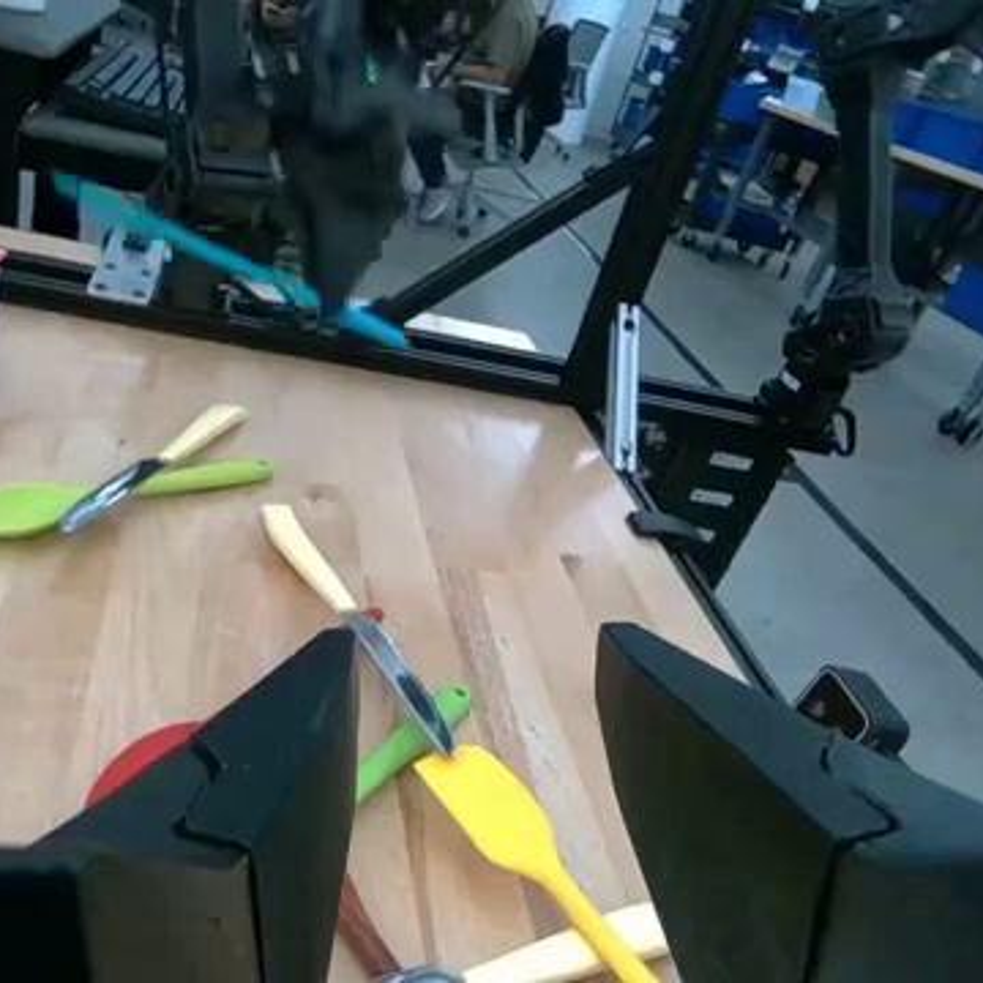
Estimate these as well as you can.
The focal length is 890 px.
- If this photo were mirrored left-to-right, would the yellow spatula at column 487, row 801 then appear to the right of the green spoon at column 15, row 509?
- no
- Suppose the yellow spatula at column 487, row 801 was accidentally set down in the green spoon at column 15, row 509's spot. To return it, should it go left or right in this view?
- right
